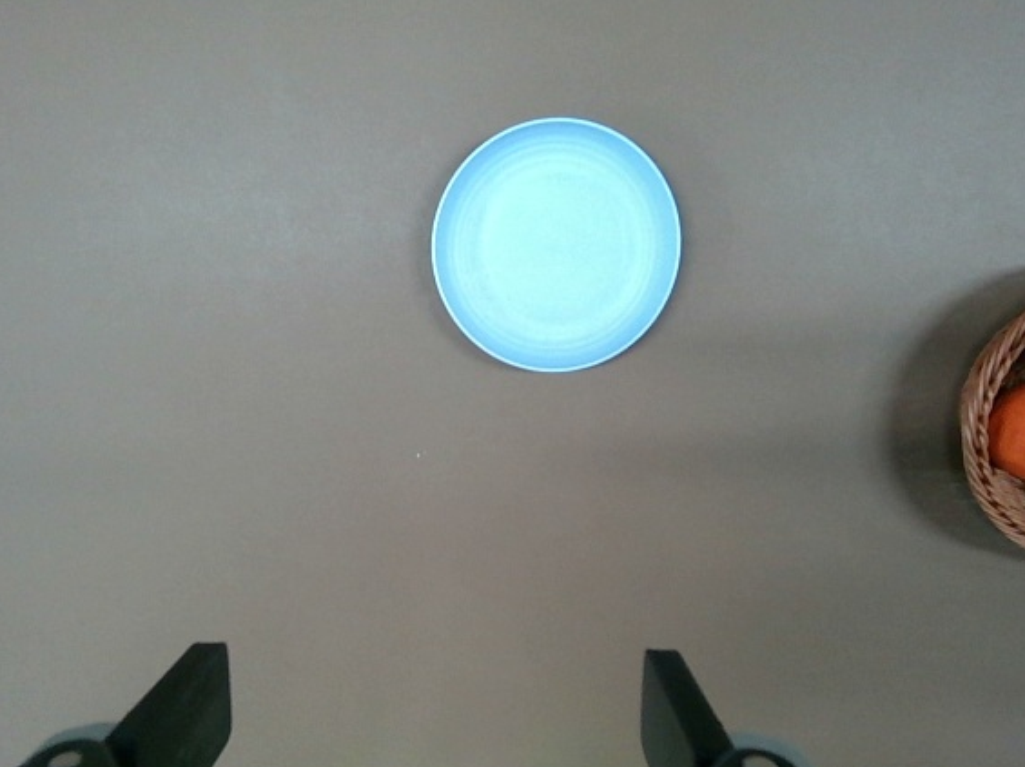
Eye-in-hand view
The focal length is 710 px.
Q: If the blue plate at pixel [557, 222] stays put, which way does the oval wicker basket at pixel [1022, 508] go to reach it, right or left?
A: Left.
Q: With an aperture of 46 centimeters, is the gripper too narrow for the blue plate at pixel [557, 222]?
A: No.
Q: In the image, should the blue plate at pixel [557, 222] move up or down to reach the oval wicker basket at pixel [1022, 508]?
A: Down.
